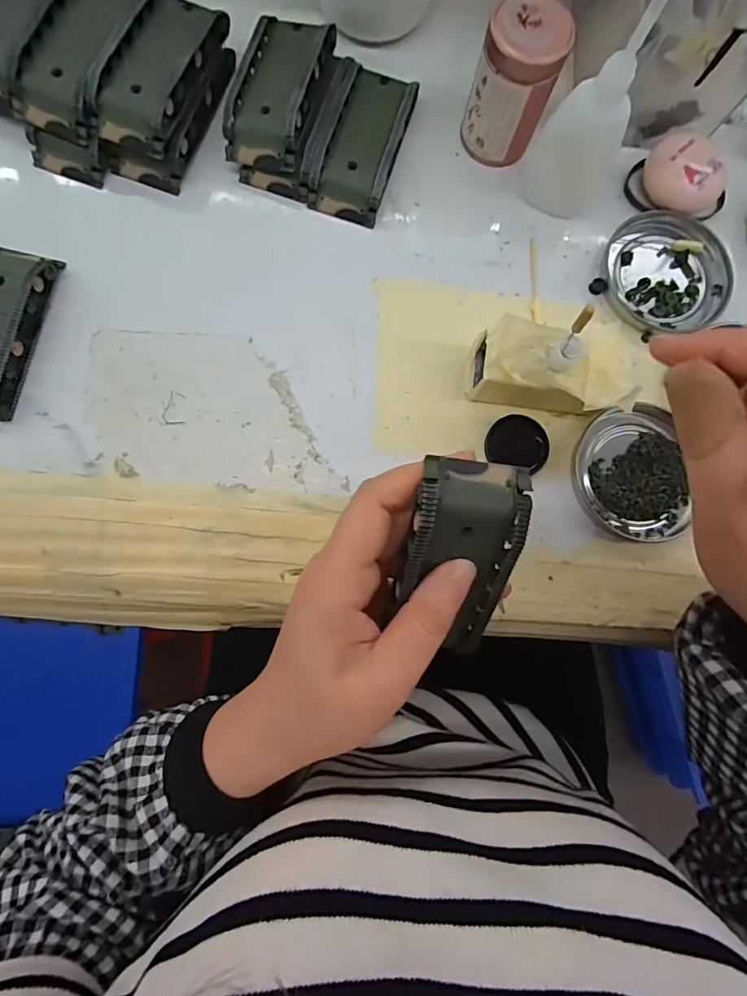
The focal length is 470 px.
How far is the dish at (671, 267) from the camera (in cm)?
29.6
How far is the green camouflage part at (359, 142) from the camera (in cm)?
28.9
